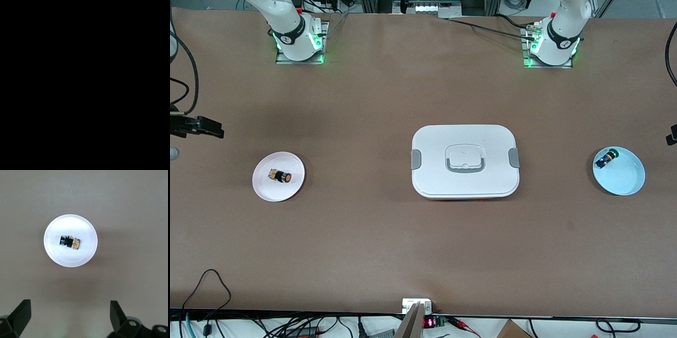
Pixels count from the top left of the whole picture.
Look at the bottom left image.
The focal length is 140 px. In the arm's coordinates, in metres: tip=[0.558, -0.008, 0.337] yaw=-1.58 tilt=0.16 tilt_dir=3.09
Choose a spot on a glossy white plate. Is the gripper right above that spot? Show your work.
Glossy white plate: pixel (83, 257)
Where the gripper would land: (77, 247)
Gap right in the picture ≈ 0.021 m
Gap up in the picture ≈ -0.044 m
Picture right, in the arm's axes = (cos(yaw), sin(yaw)) = (cos(-1.58), sin(-1.58)) = (-0.009, -1.000)
Picture up, in the arm's axes = (-sin(yaw), cos(yaw)) = (1.000, -0.009)
Move = gap right × picture right + gap up × picture up = 0.021 × (-0.009, -1.000) + (-0.044) × (1.000, -0.009) = (-0.044, -0.021) m
New position = tip + move = (0.558, -0.008) + (-0.044, -0.021) = (0.514, -0.029) m
Distance to move = √((-0.044)² + (-0.021)²) = 0.049 m
Lined up (within 0.02 m)? 0.049 ≥ 0.02, so no
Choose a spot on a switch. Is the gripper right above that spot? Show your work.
Switch: pixel (70, 242)
Where the gripper would land: (77, 247)
Gap right in the picture ≈ -0.023 m
Gap up in the picture ≈ 0.019 m
Picture right, in the arm's axes = (cos(yaw), sin(yaw)) = (cos(-1.58), sin(-1.58)) = (-0.009, -1.000)
Picture up, in the arm's axes = (-sin(yaw), cos(yaw)) = (1.000, -0.009)
Move = gap right × picture right + gap up × picture up = -0.023 × (-0.009, -1.000) + 0.019 × (1.000, -0.009) = (0.019, 0.023) m
New position = tip + move = (0.558, -0.008) + (0.019, 0.023) = (0.577, 0.015) m
Distance to move = √(0.019² + 0.023²) = 0.030 m
Lined up (within 0.02 m)? 0.030 ≥ 0.02, so no
